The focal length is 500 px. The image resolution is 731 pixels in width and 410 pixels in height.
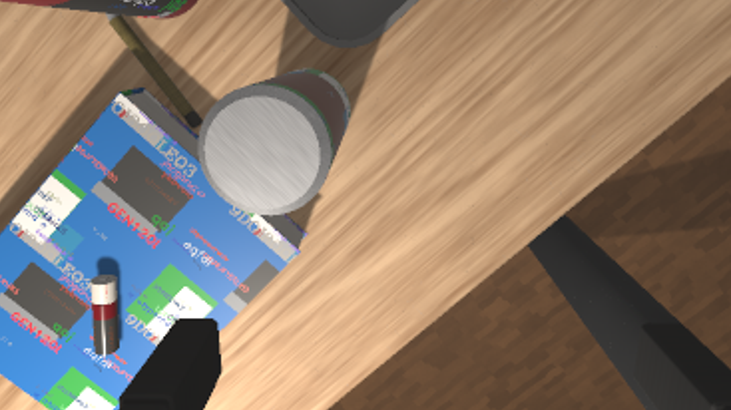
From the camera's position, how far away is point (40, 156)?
13.28 inches

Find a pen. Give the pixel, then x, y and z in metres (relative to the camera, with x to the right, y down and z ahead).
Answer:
[154,70], at (-0.131, -0.084, 0.308)

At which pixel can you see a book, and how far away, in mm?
[128,233], 319 mm

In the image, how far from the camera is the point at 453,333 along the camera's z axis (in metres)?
1.063

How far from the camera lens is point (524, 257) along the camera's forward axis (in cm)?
100.5

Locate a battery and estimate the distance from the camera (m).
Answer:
(104,315), 0.322 m

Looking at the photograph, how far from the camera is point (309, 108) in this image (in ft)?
0.628

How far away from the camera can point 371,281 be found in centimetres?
35.9

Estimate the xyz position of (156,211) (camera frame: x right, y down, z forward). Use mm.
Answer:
(-129, 3, 314)

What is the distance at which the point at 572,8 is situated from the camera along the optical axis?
29.7 cm

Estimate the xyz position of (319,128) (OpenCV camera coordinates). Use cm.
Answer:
(-1.8, -3.0, 19.3)

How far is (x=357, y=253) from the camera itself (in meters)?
0.352

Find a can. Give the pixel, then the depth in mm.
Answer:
(273, 140), 193 mm

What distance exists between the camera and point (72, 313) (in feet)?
1.109
